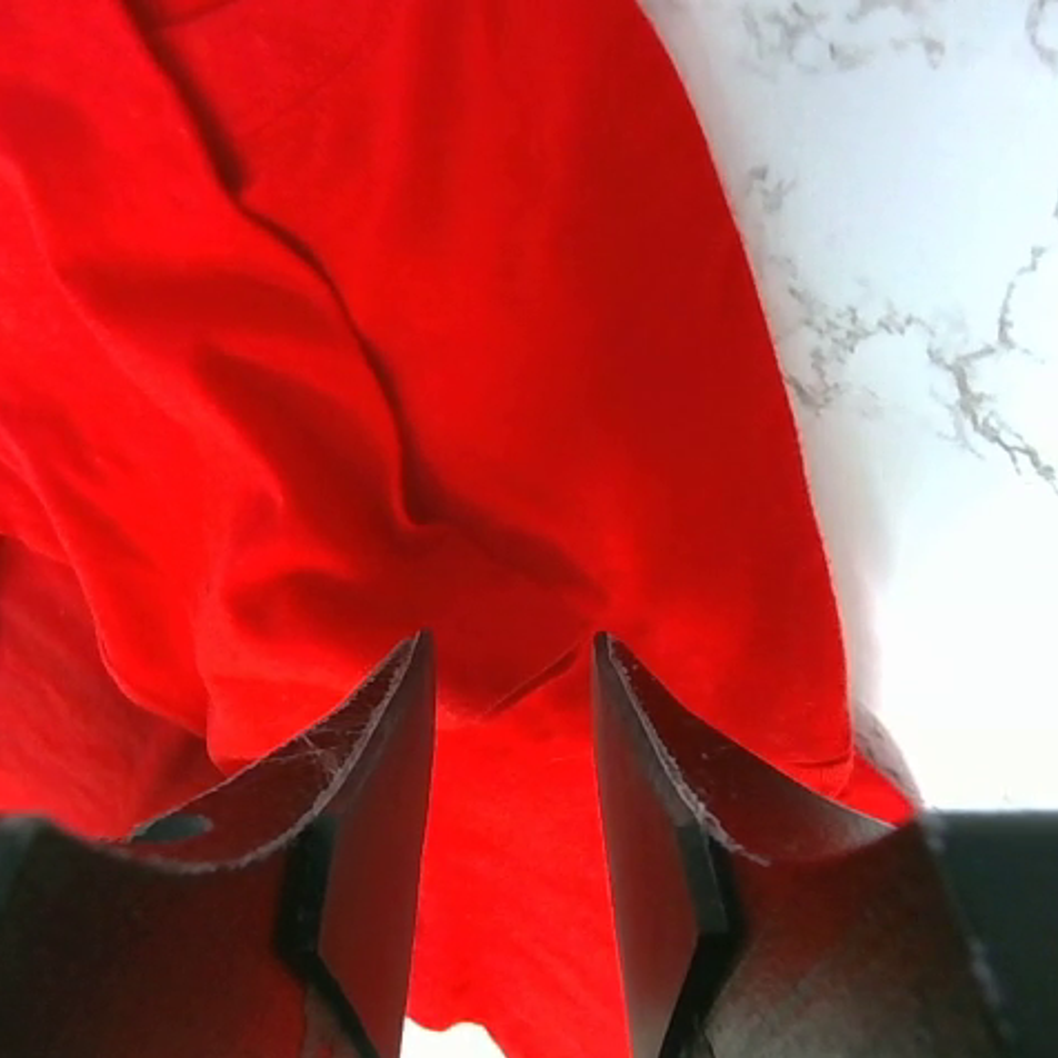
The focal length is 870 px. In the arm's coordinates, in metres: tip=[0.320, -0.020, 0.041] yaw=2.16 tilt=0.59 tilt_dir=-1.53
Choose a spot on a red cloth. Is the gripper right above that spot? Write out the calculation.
Red cloth: at (267, 338)
Spot straight below the gripper: (575, 583)
Offset right in the image ≈ -0.066 m
Offset up in the image ≈ 0.039 m
Image right, in the arm's axes = (cos(yaw), sin(yaw)) = (cos(2.16), sin(2.16)) = (-0.556, 0.831)
Image up, in the arm's axes = (-sin(yaw), cos(yaw)) = (-0.831, -0.556)
Move = offset right · image right + offset up · image up = -0.066 · (-0.556, 0.831) + 0.039 · (-0.831, -0.556) = (0.004, -0.077) m
Goal = tip + move = (0.320, -0.020) + (0.004, -0.077) = (0.324, -0.097) m
Distance to move = √(0.004² + (-0.077)²) = 0.077 m
Lined up (within 0.02 m)? 0.077 ≥ 0.02, so no
